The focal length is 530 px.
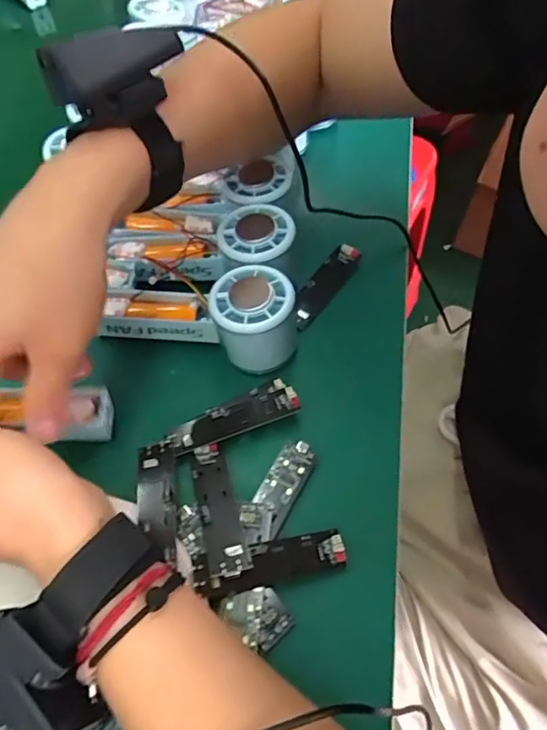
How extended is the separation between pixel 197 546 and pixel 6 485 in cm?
12.3

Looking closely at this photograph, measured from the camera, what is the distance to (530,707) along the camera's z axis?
41.5cm

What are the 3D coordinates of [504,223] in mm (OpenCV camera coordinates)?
(140, -86, 324)

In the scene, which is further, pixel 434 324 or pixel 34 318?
pixel 434 324

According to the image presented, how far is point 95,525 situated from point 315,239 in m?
0.296

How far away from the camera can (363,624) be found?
0.310m

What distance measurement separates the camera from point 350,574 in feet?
1.071

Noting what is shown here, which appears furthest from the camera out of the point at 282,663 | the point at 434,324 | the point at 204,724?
the point at 434,324

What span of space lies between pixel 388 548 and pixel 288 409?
10.9cm

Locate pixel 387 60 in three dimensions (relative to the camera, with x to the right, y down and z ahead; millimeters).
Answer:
(79, -209, 368)

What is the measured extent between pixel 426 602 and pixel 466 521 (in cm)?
7.6

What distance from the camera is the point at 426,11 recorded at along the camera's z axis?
0.290 m

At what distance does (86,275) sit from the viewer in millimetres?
277

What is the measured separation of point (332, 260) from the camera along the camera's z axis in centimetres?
44.9

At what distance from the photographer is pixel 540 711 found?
16.36 inches

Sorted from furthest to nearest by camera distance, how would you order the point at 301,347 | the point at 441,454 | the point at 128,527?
the point at 441,454 > the point at 301,347 > the point at 128,527

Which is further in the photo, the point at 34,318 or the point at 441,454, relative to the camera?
the point at 441,454

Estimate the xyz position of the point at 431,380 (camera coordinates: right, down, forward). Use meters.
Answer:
(0.154, 0.015, 0.519)

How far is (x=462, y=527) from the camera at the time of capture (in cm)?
45.3

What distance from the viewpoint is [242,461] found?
36.5 centimetres

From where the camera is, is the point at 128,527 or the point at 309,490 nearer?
the point at 128,527

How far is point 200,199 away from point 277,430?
202 mm

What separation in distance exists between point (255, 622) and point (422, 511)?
8.79 inches
